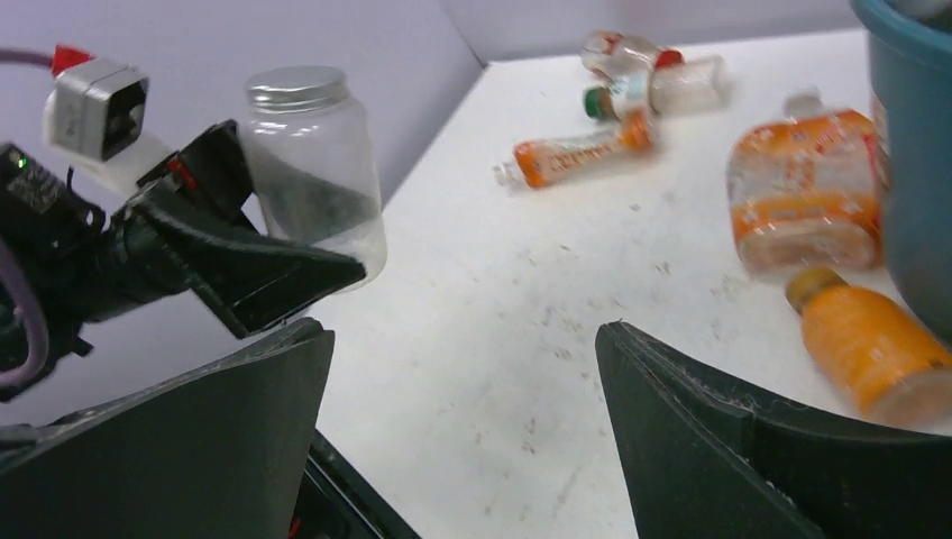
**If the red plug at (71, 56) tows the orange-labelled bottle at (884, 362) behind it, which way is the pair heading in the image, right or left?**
Left

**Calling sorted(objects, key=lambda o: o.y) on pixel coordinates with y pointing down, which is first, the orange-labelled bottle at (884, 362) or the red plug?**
The red plug

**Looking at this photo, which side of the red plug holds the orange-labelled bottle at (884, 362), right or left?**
Right

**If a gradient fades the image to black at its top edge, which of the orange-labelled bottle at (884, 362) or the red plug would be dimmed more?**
The red plug

